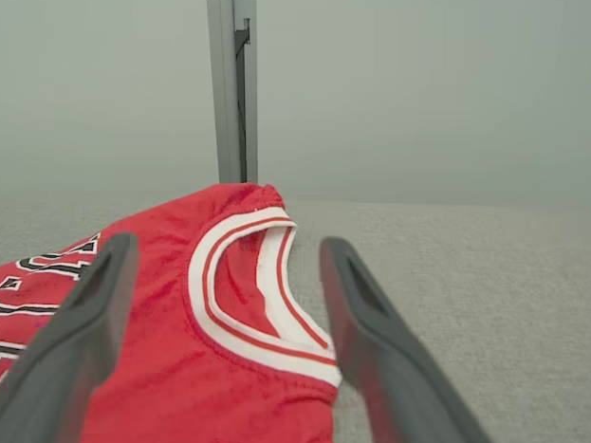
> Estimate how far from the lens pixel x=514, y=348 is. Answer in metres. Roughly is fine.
I'd estimate 0.28 m.
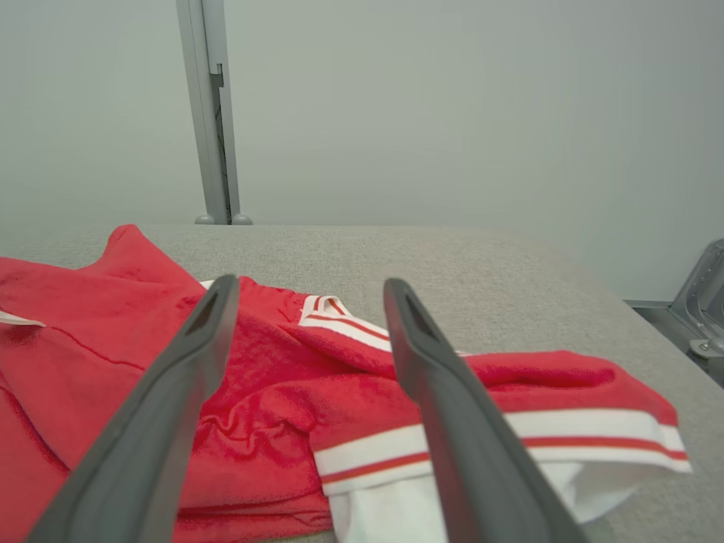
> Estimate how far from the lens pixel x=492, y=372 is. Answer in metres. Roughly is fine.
I'd estimate 0.15 m.
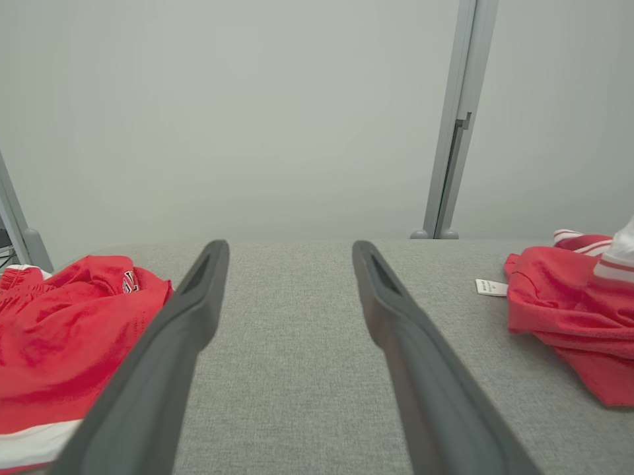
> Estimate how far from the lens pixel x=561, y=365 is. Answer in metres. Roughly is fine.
I'd estimate 0.25 m.
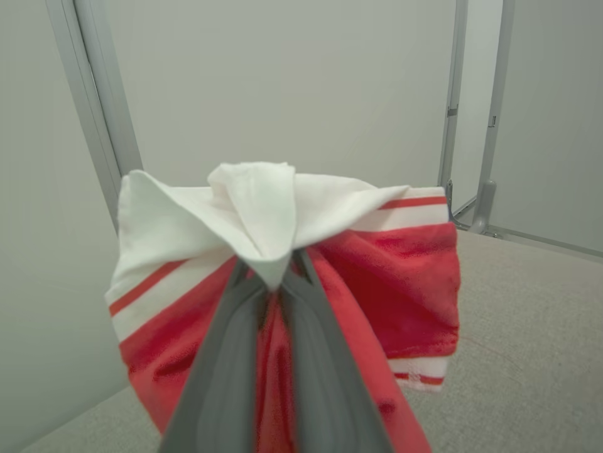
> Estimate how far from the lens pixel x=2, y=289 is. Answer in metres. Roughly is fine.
I'd estimate 0.38 m.
